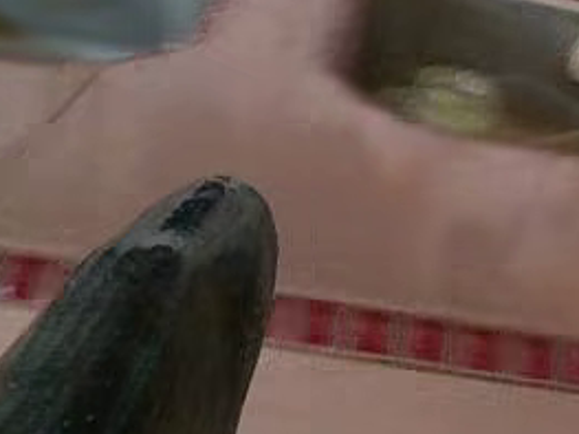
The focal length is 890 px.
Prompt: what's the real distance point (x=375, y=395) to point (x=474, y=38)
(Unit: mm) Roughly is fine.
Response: 484

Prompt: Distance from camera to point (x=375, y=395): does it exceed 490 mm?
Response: no

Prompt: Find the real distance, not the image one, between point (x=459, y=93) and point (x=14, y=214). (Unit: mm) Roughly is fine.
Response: 297

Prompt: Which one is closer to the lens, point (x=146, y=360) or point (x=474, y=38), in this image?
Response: point (x=146, y=360)

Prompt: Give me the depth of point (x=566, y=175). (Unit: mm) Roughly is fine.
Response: 404

